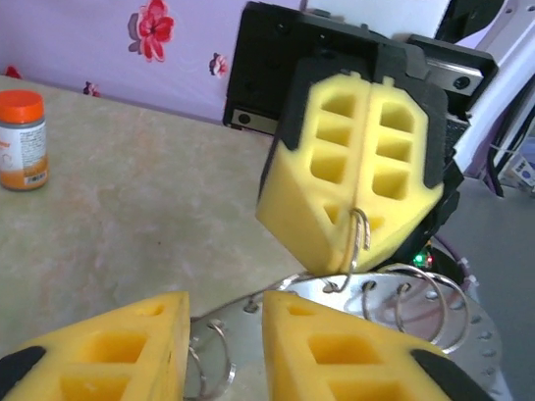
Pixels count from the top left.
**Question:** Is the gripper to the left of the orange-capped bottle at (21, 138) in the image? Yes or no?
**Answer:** no

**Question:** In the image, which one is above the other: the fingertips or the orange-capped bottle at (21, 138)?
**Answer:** The orange-capped bottle at (21, 138) appears above the fingertips in the image.

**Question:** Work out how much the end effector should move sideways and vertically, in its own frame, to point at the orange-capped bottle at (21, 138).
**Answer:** Move the gripper 22.5 cm to the left and 10.6 cm down.

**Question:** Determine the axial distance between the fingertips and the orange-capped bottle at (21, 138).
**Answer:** 30.6 cm more.

